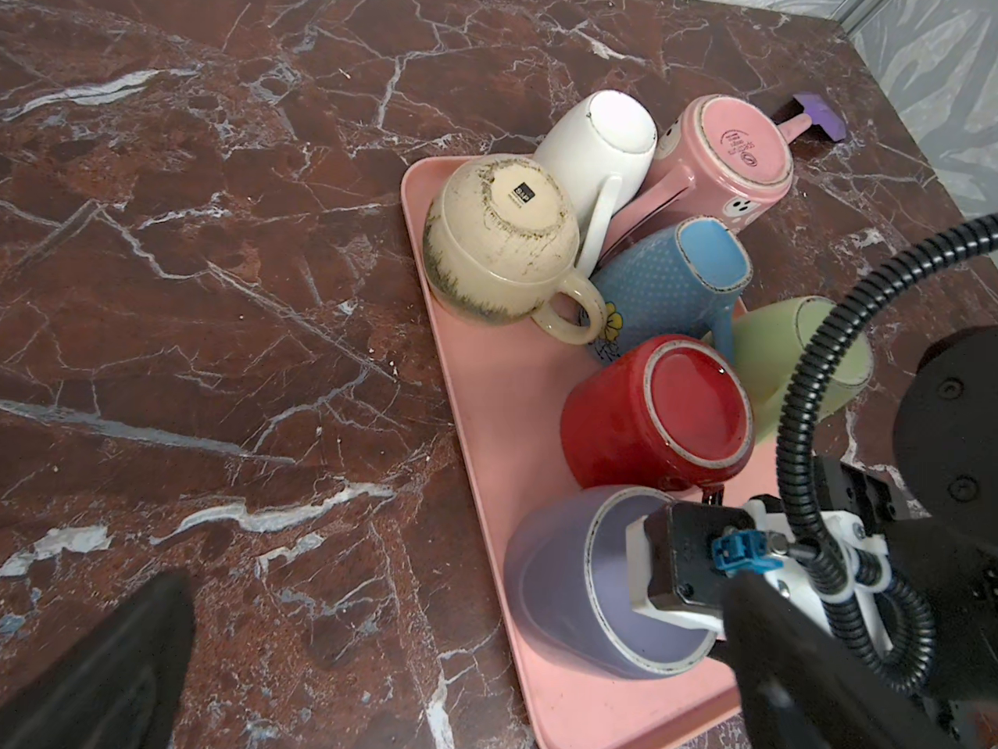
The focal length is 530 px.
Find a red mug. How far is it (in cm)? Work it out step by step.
Location: (659, 413)
Opposite edges: (562, 408), (750, 415)
Size in pixels = sqrt((750 - 562)^2 + (415 - 408)^2) = 188 px
Physical size ≈ 10.9 cm
Distance = focal length * physical size / size in pixels = 530 * 10.9 / 188 = 30.7 cm
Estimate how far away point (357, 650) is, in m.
0.277
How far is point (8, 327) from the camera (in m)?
0.293
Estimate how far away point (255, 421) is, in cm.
30.9
